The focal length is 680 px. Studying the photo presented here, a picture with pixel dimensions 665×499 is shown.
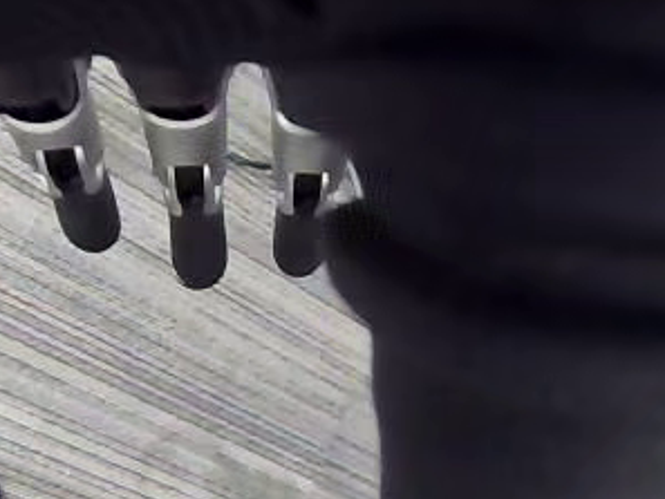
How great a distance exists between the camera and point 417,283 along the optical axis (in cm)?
6.4

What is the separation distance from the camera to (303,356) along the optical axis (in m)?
0.61

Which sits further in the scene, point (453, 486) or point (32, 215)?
point (32, 215)

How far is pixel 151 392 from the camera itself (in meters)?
0.54

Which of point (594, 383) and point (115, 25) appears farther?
point (115, 25)

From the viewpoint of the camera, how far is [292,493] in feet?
1.90

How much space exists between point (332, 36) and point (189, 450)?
524mm

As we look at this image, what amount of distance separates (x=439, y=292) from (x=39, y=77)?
82 mm

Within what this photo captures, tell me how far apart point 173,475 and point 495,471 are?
51.7cm

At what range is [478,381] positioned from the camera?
0.199 feet

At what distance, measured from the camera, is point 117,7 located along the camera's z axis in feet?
0.25

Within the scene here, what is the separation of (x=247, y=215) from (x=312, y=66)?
1.816 feet

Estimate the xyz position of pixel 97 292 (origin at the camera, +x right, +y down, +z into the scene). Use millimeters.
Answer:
(-190, 34, 535)

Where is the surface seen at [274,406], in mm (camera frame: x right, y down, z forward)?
(-52, 139, 587)

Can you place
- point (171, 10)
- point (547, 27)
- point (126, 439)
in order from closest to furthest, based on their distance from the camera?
point (547, 27)
point (171, 10)
point (126, 439)

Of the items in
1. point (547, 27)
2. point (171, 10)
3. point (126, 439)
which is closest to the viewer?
point (547, 27)

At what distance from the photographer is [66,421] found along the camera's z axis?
49.9cm

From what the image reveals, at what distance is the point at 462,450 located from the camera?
0.205 ft

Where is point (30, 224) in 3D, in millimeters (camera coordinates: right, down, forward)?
(-236, -19, 521)

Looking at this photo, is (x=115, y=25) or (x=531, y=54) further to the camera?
(x=115, y=25)

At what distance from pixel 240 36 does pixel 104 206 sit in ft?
0.35

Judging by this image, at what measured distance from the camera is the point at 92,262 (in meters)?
0.54

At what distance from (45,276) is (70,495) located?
0.566 feet
